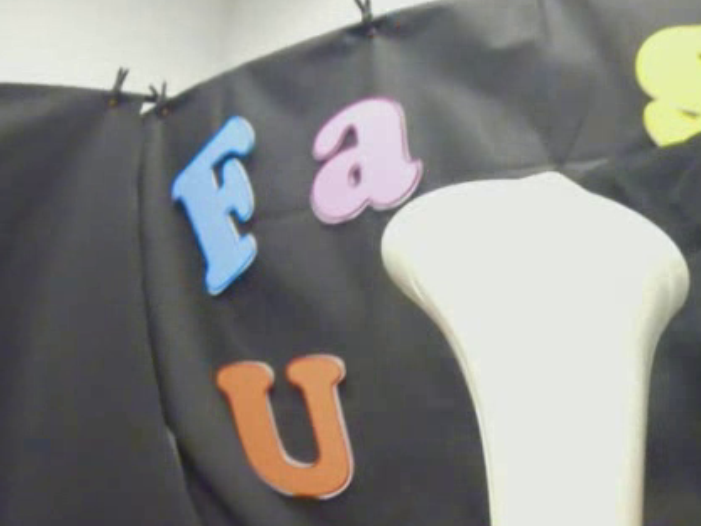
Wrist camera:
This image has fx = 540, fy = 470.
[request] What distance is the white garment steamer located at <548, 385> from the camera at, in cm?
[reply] 10.8 cm
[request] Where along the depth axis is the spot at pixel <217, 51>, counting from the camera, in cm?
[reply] 134.5 cm
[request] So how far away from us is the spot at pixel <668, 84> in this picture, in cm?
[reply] 63.8 cm
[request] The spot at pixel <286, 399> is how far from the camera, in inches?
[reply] 34.6 in
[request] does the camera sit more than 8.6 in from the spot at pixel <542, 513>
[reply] no
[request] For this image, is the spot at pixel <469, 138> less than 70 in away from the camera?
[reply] yes
